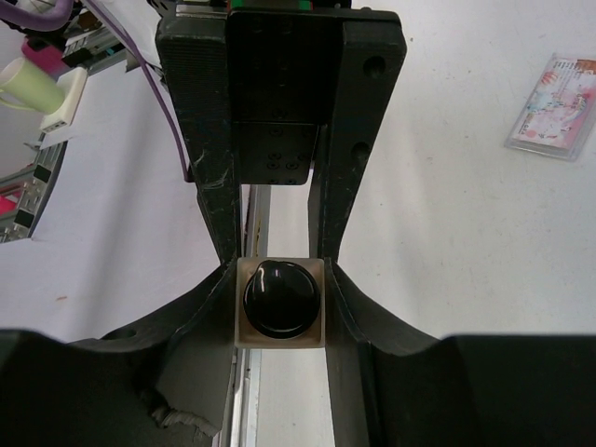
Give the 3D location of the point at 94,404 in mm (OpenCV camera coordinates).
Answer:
(-26, 22, 46)

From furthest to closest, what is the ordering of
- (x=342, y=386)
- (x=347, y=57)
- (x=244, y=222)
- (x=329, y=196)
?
(x=244, y=222)
(x=329, y=196)
(x=347, y=57)
(x=342, y=386)

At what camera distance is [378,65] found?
12.8 centimetres

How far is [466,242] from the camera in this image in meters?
0.354

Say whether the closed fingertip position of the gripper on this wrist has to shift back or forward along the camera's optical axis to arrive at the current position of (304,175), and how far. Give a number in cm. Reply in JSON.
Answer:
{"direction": "forward", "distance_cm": 4.9}

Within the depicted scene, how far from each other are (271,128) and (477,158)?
0.299 meters

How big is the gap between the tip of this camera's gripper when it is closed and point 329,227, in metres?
0.027

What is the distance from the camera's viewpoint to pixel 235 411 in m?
0.384

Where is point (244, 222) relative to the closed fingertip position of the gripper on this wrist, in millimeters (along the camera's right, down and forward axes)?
(-66, -26, 339)

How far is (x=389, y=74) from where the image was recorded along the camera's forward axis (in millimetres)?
128

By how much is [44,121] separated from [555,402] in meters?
1.060

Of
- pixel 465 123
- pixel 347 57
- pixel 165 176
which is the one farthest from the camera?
pixel 165 176

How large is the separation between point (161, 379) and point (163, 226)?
528 millimetres

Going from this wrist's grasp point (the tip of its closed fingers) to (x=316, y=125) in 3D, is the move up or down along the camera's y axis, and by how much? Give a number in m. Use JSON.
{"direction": "up", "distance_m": 0.063}

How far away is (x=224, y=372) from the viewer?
109 mm

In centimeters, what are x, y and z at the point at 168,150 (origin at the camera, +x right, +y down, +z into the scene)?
(-22.7, -13.7, 63.3)

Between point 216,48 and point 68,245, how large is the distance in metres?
0.656

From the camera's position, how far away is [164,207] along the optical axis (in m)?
0.572

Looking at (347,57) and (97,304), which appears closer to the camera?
(347,57)

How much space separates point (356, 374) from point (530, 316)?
1.010 ft

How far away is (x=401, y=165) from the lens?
0.421 m

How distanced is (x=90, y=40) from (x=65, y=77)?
122 mm

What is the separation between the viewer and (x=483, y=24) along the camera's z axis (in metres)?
0.455

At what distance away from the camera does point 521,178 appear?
1.171ft

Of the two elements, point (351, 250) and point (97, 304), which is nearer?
point (351, 250)

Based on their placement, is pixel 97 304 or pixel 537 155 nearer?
pixel 537 155

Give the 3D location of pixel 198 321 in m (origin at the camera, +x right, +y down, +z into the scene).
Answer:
(-0.023, 0.021, 0.084)
